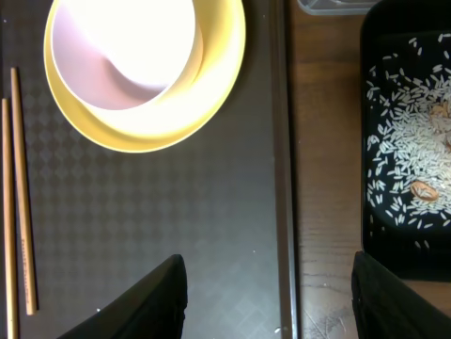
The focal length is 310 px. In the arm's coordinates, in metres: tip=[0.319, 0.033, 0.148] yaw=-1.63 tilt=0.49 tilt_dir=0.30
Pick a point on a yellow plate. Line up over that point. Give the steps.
Yellow plate: pixel (217, 103)
Where the gripper would land: (298, 217)
Error right in the picture ≈ -0.067 m
Error up in the picture ≈ 0.093 m
Picture right, in the arm's axes = (cos(yaw), sin(yaw)) = (cos(-1.63), sin(-1.63)) = (-0.059, -0.998)
Picture up, in the arm's axes = (-sin(yaw), cos(yaw)) = (0.998, -0.059)
Move = error right · picture right + error up · picture up = -0.067 · (-0.059, -0.998) + 0.093 · (0.998, -0.059) = (0.097, 0.061) m
Target = tip + move = (0.319, 0.033) + (0.097, 0.061) = (0.416, 0.094) m
Distance to move = √(0.097² + 0.061²) = 0.115 m
Lined up already (within 0.02 m)? 0.115 ≥ 0.02, so no
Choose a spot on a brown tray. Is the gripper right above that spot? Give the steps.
Brown tray: pixel (201, 236)
Where the gripper would land: (298, 217)
Error right in the picture ≈ -0.083 m
Error up in the picture ≈ -0.020 m
Picture right, in the arm's axes = (cos(yaw), sin(yaw)) = (cos(-1.63), sin(-1.63)) = (-0.059, -0.998)
Picture up, in the arm's axes = (-sin(yaw), cos(yaw)) = (0.998, -0.059)
Move = error right · picture right + error up · picture up = -0.083 · (-0.059, -0.998) + (-0.020) · (0.998, -0.059) = (-0.015, 0.084) m
Target = tip + move = (0.319, 0.033) + (-0.015, 0.084) = (0.304, 0.117) m
Distance to move = √((-0.015)² + 0.084²) = 0.085 m
Lined up (within 0.02 m)? 0.085 ≥ 0.02, so no
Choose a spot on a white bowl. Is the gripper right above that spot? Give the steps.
White bowl: pixel (120, 42)
Where the gripper would land: (298, 217)
Error right in the picture ≈ -0.160 m
Error up in the picture ≈ 0.153 m
Picture right, in the arm's axes = (cos(yaw), sin(yaw)) = (cos(-1.63), sin(-1.63)) = (-0.059, -0.998)
Picture up, in the arm's axes = (-sin(yaw), cos(yaw)) = (0.998, -0.059)
Move = error right · picture right + error up · picture up = -0.160 · (-0.059, -0.998) + 0.153 · (0.998, -0.059) = (0.162, 0.151) m
Target = tip + move = (0.319, 0.033) + (0.162, 0.151) = (0.481, 0.184) m
Distance to move = √(0.162² + 0.151²) = 0.221 m
Lined up (within 0.02 m)? 0.221 ≥ 0.02, so no
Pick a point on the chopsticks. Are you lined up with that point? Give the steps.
Chopsticks: pixel (23, 189)
Where the gripper would land: (298, 217)
Error right in the picture ≈ -0.266 m
Error up in the picture ≈ 0.017 m
Picture right, in the arm's axes = (cos(yaw), sin(yaw)) = (cos(-1.63), sin(-1.63)) = (-0.059, -0.998)
Picture up, in the arm's axes = (-sin(yaw), cos(yaw)) = (0.998, -0.059)
Move = error right · picture right + error up · picture up = -0.266 · (-0.059, -0.998) + 0.017 · (0.998, -0.059) = (0.033, 0.264) m
Target = tip + move = (0.319, 0.033) + (0.033, 0.264) = (0.352, 0.297) m
Distance to move = √(0.033² + 0.264²) = 0.266 m
Lined up (within 0.02 m)? 0.266 ≥ 0.02, so no
